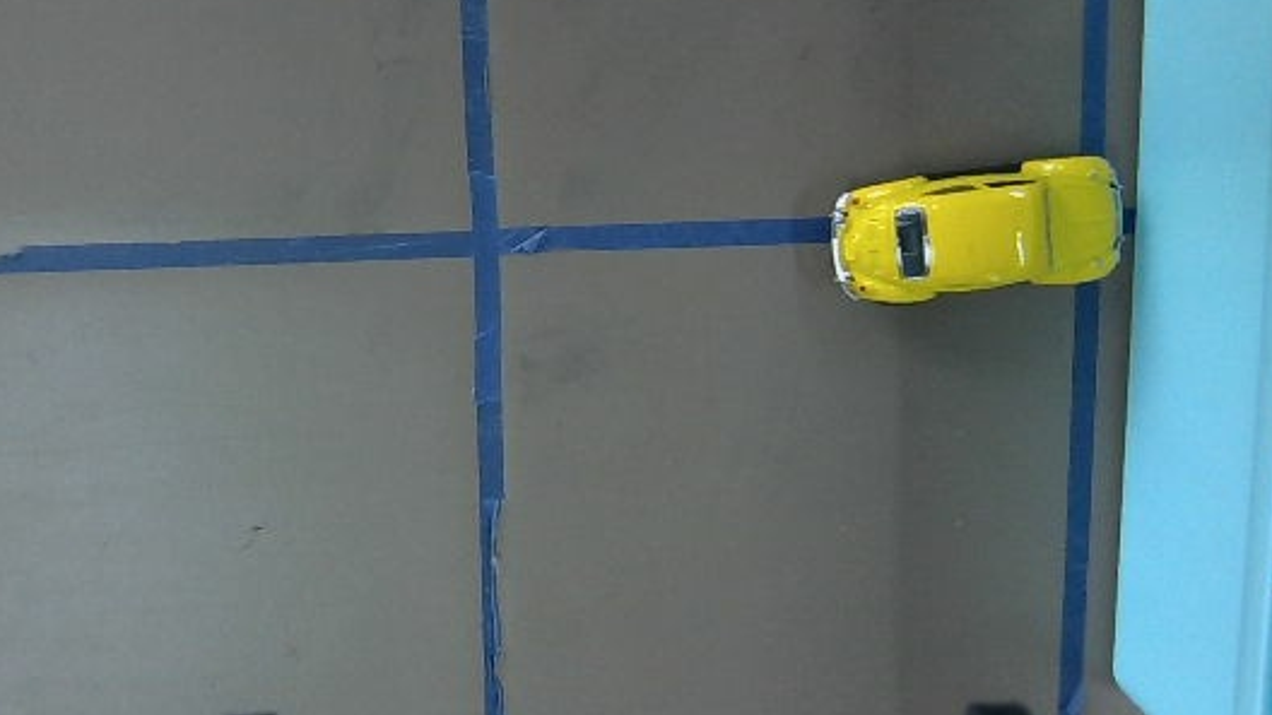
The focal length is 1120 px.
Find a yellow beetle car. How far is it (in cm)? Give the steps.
Pixel: (916, 239)
Edge pixels: (831, 248), (1121, 214)
Size in the image = sqrt((1121 - 831)^2 + (248 - 214)^2) = 292 px
True size: about 10.3 cm
Distance = focal length * true size / size in the image = 1120 * 10.3 / 292 = 39.5 cm
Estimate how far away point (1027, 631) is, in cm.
46.3
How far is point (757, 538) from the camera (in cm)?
45.3
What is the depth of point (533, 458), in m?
0.444
